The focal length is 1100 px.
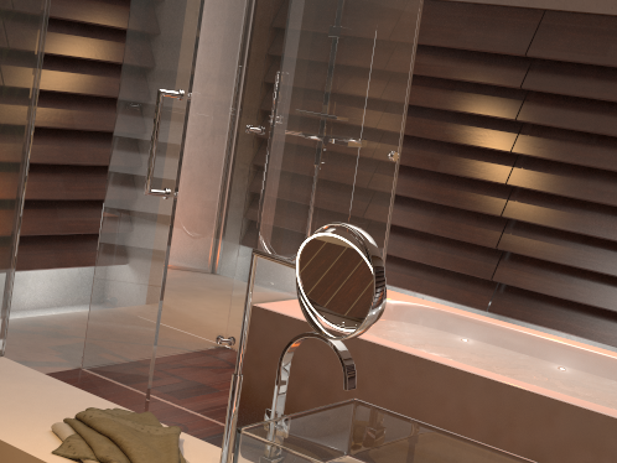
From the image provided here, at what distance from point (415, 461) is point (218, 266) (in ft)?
11.5

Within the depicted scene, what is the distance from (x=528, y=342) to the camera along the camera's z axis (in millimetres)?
4497

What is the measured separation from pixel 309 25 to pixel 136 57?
0.78 metres

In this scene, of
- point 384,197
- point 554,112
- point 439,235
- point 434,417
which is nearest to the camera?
point 434,417

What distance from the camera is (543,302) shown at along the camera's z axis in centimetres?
628

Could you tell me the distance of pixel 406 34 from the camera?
190 inches

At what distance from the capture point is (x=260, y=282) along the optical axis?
4394mm

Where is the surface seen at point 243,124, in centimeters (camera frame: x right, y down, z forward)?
(-32, -53, 544)

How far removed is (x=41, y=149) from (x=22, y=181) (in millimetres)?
3142

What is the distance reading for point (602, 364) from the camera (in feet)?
14.1

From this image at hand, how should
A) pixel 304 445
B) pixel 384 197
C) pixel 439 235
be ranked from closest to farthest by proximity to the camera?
pixel 304 445 < pixel 384 197 < pixel 439 235

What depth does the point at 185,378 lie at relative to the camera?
503 centimetres

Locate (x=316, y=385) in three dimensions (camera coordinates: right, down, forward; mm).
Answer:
(33, 571, 4168)

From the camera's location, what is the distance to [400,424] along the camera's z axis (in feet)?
6.87

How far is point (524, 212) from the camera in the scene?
6.29 m

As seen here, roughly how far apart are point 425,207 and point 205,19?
2.23 metres

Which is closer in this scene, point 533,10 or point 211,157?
point 211,157

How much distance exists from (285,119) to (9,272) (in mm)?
1716

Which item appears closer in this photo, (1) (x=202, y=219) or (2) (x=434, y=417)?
(2) (x=434, y=417)

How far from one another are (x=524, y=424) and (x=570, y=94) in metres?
2.91

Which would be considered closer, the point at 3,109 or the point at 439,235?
the point at 3,109

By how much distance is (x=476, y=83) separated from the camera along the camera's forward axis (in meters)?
6.55

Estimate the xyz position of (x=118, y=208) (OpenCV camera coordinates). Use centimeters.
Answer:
(-79, -10, 467)
